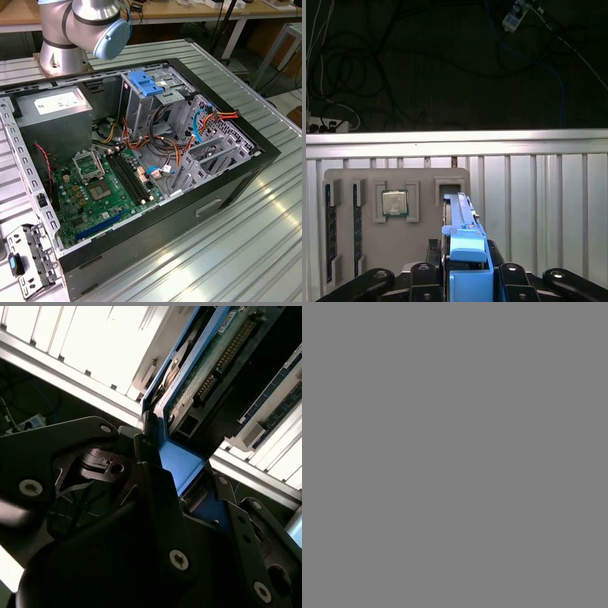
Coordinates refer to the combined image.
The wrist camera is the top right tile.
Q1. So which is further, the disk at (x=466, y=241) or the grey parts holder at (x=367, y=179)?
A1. grey parts holder

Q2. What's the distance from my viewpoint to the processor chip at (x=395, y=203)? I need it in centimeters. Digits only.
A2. 34.4

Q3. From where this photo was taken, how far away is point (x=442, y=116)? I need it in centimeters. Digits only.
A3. 120.9

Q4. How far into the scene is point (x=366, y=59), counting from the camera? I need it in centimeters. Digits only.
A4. 118.4

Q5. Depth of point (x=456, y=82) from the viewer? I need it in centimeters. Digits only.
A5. 121.2

